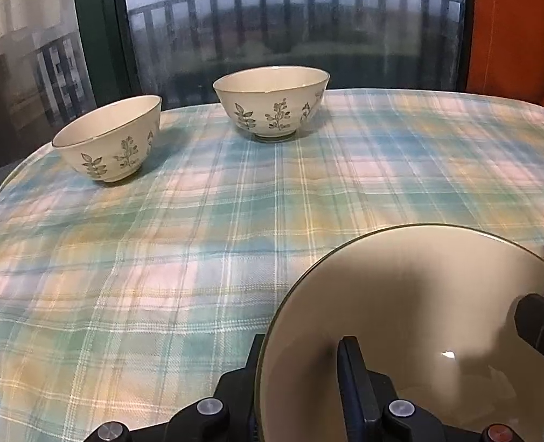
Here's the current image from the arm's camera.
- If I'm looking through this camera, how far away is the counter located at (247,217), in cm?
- 26 cm.
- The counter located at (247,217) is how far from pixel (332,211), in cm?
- 7 cm.
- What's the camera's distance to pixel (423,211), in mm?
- 244 mm.
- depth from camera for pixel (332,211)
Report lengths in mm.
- 252 mm.
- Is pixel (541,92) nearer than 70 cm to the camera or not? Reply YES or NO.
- YES.
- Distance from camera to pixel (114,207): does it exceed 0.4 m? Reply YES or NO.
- NO.
